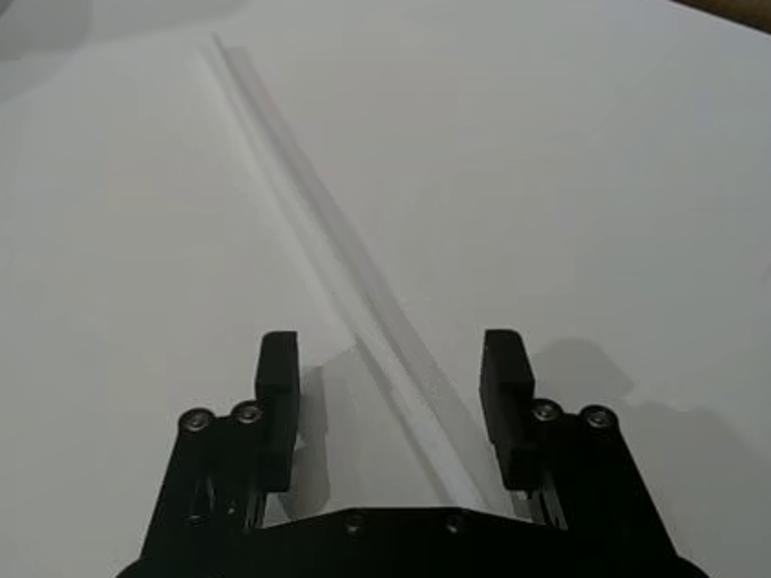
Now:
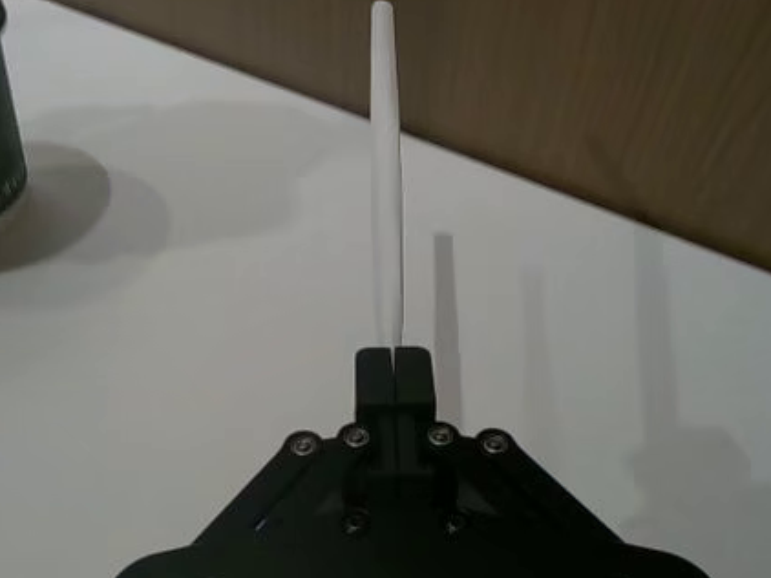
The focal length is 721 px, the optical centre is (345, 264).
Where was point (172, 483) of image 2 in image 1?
[83, 318]
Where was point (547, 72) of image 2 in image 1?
out of view
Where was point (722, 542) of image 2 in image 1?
[764, 380]
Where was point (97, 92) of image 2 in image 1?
out of view
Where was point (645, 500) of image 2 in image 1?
[670, 331]
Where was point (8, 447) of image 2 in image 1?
out of view
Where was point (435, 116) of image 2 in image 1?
out of view
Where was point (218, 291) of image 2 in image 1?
[148, 93]
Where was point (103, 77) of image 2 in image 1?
out of view
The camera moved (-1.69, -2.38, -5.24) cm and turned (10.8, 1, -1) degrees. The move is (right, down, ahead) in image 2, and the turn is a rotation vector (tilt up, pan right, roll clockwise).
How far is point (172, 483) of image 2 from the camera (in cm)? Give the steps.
Same point in image 1: (83, 318)
Lens distortion: small
With the camera's turn undone = (83, 318) rotated by (-10.8, -1, 1) degrees = (58, 454)
Disparity in x = 58 - 172 = -114 px
Pixels from centre = 58 - 345 = -287 px
Depth = (focal length × move right - pixels from centre × move ahead) / disparity = (721 × (-1.69) - (-287) × (-5.24)) / (-114) = (-1218.49 - 1503.88) / (-114) = -2722.37 / (-114) = 23.9 cm
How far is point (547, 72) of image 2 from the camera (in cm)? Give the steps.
Same point in image 1: out of view, so can't triangulate
Estimated depth ≈ 31.5 cm
